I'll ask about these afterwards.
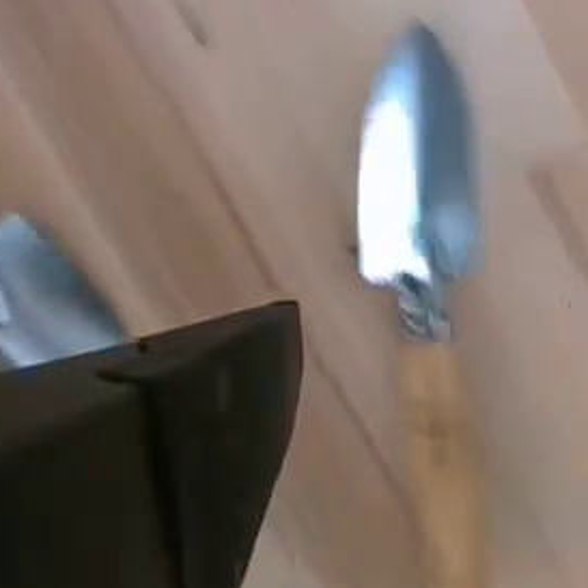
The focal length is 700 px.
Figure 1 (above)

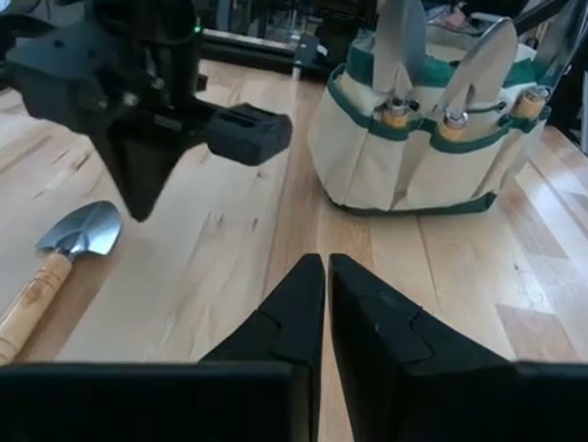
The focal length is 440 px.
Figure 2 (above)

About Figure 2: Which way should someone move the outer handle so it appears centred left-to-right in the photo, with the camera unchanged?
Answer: right
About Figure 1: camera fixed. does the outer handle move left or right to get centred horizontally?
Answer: left
